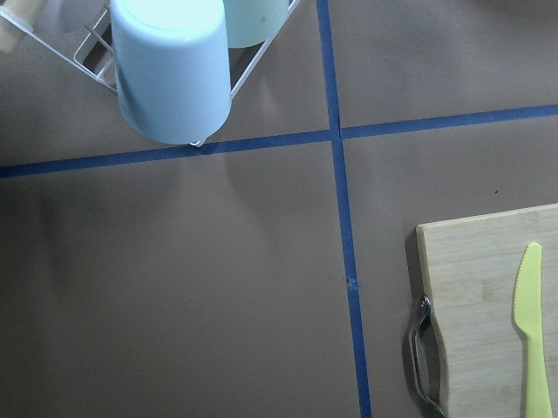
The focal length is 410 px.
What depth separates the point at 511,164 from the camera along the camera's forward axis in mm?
353

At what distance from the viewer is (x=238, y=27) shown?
253 mm

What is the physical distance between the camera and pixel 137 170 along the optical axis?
35.2 cm

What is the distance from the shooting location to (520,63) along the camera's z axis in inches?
13.85

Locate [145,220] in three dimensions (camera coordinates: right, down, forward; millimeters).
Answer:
(-116, 8, 351)

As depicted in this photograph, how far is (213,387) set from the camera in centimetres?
35.2

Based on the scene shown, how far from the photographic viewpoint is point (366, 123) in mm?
353

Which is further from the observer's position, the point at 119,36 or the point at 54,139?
the point at 54,139

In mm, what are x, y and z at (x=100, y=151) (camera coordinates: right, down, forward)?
(-155, -52, 351)

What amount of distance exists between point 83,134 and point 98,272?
0.120 meters

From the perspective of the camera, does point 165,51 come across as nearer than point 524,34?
Yes

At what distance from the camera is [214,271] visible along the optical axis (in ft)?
1.155

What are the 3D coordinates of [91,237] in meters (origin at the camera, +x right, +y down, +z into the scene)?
(-0.163, 0.022, 0.351)

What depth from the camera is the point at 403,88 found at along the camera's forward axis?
0.352 metres

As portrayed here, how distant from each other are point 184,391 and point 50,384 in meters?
0.117

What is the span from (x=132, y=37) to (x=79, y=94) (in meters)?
0.186

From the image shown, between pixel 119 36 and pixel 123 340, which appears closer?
pixel 119 36

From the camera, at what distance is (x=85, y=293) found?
351 millimetres

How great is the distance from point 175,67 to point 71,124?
190 millimetres

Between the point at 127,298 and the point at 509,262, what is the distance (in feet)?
1.067

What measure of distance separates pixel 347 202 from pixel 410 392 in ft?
0.574
